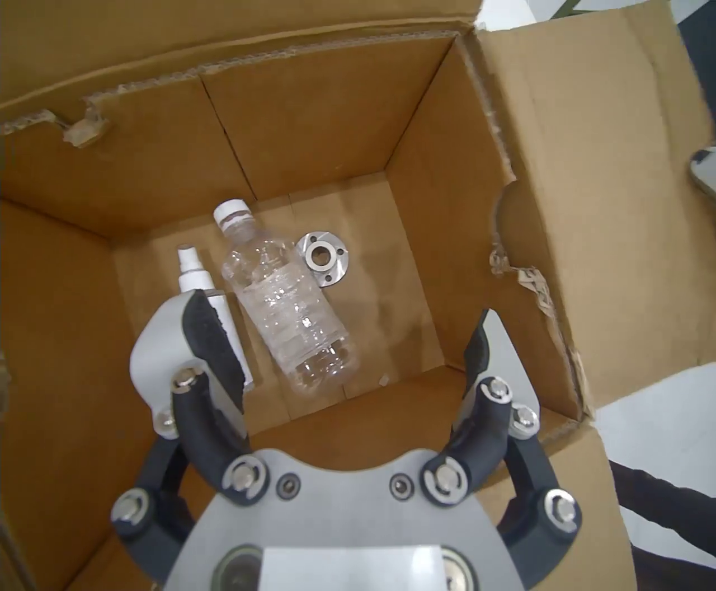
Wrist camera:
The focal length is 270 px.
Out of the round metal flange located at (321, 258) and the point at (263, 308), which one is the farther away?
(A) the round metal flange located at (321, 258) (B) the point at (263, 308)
A
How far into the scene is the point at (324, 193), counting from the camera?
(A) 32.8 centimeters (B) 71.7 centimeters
A
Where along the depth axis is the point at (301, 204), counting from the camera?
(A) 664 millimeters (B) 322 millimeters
B
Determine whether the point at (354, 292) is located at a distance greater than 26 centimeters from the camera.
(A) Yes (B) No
A
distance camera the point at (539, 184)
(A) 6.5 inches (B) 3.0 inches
A
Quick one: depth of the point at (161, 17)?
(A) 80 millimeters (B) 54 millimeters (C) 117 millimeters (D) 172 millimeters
C
